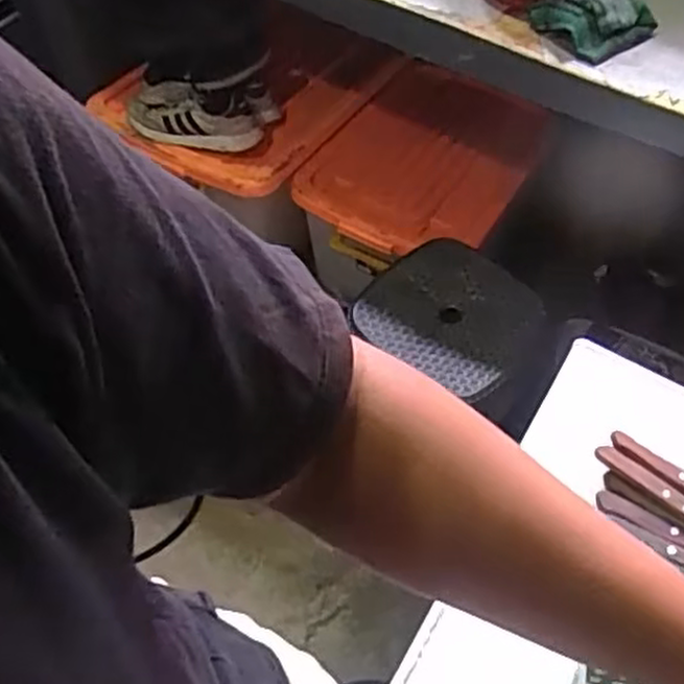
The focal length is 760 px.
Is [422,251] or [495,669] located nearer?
[495,669]

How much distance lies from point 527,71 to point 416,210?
64.5 cm

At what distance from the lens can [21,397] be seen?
215mm

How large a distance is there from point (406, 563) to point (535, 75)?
0.859 meters

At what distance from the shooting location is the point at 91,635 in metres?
0.249

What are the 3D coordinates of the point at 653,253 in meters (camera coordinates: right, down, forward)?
(0.779, -0.221, 1.808)

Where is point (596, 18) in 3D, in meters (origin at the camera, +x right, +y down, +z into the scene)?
(0.359, -0.458, 0.997)

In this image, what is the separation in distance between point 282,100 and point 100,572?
168.1 centimetres

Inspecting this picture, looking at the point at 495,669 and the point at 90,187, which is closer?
the point at 90,187

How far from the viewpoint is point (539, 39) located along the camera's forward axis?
1020 millimetres

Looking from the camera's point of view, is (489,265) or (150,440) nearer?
(150,440)

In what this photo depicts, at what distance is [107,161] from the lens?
23.9 centimetres

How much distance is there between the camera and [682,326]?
72.51 inches

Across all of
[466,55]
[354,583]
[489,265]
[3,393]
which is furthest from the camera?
[354,583]

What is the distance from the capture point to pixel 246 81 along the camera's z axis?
1.622 meters

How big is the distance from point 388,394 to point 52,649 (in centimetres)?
16.9

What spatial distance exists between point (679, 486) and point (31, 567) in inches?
22.05

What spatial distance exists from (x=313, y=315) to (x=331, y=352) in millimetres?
18

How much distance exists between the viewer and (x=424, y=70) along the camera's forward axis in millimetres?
1655

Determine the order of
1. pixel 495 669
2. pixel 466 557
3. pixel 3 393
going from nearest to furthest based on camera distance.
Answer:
pixel 3 393 < pixel 466 557 < pixel 495 669

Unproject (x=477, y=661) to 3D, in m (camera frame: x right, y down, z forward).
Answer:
(0.104, 0.233, 0.587)

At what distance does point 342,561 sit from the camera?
5.176 ft

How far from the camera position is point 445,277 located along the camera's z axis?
1282 mm
